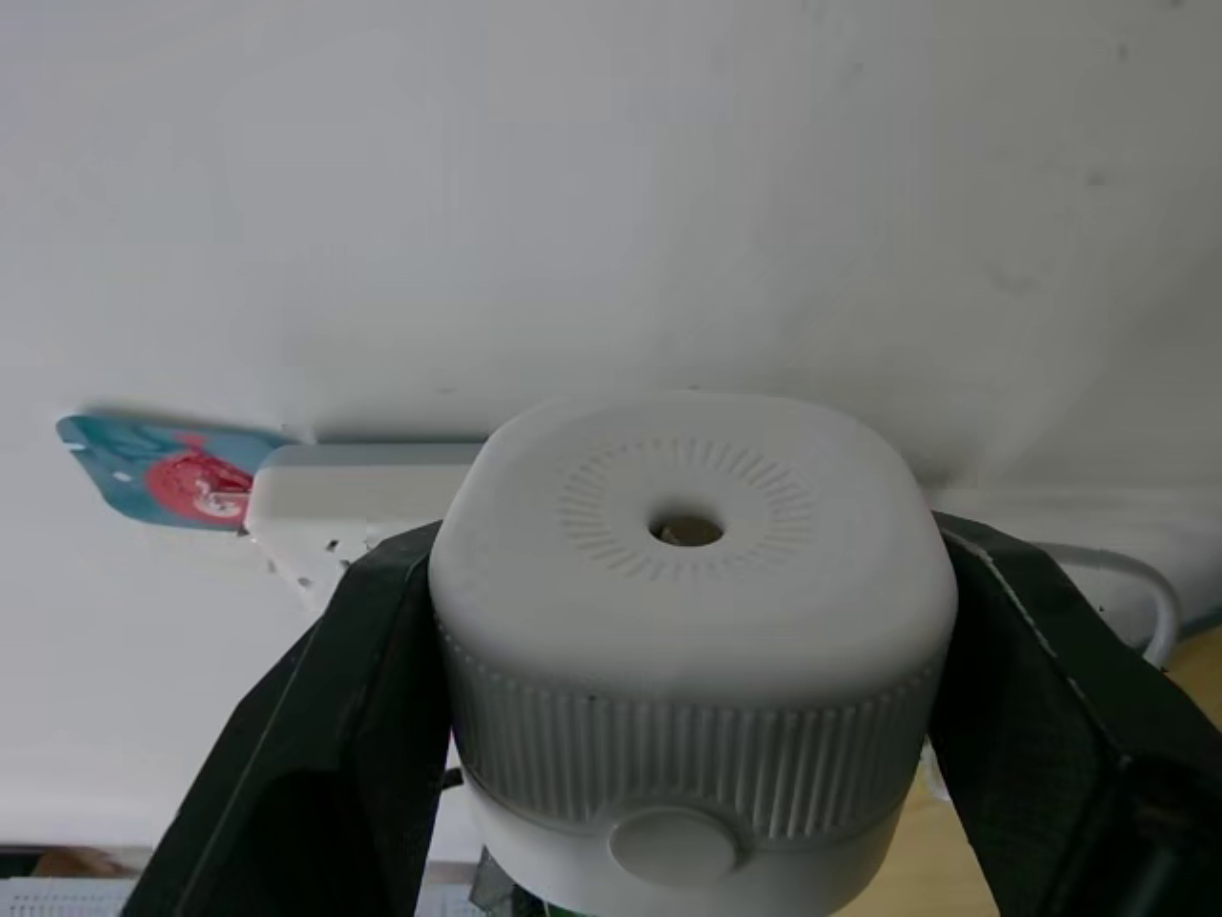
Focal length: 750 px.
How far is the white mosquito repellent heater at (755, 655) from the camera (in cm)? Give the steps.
True size ~ 4.7 cm
Edges: (445, 655), (944, 655)
Size in pixels = 944 - 445 = 499 px
Distance from the camera = focal length * true size / size in pixels = 750 * 4.7 / 499 = 7.1 cm
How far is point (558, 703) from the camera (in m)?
0.067
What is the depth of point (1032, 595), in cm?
6.9
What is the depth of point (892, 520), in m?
0.078
